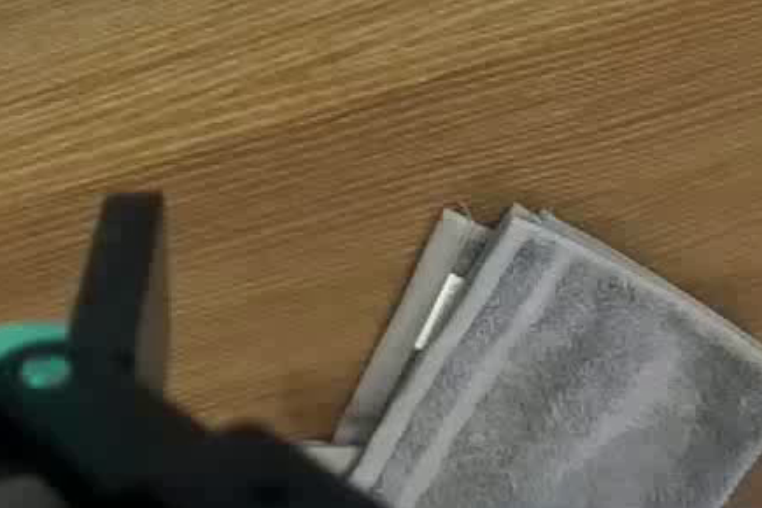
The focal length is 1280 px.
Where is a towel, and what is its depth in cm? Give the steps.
Location: (585, 366)
Edges: (391, 314), (722, 506)
Apparent span = sqrt((722 - 391)^2 + (506 - 314)^2) = 383 px
Physical span ≈ 19.0 cm
Depth = focal length * physical span / apparent span = 1280 * 19.0 / 383 = 63.5 cm
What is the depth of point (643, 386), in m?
0.62
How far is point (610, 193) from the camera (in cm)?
61.1
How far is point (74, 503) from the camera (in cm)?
10.3
